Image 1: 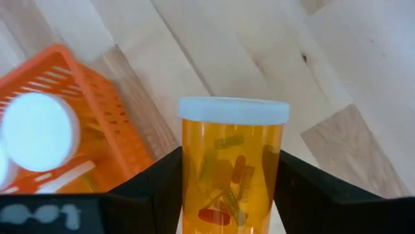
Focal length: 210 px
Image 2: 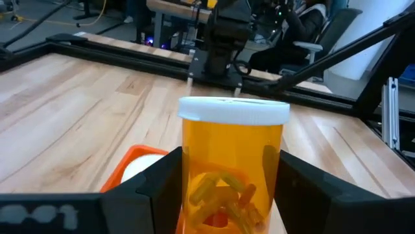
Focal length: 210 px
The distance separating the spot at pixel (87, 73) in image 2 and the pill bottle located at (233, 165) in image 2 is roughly 0.430 m.
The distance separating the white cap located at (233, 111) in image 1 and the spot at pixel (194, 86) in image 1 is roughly 0.108 m.
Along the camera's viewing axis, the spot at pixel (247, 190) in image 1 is 0.078 m out.
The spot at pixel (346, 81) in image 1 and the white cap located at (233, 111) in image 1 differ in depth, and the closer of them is the white cap located at (233, 111) in image 1.
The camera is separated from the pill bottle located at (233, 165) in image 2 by 0.076 m.
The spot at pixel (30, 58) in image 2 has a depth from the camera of 0.402 m.
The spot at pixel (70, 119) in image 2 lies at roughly 0.288 m from the camera.
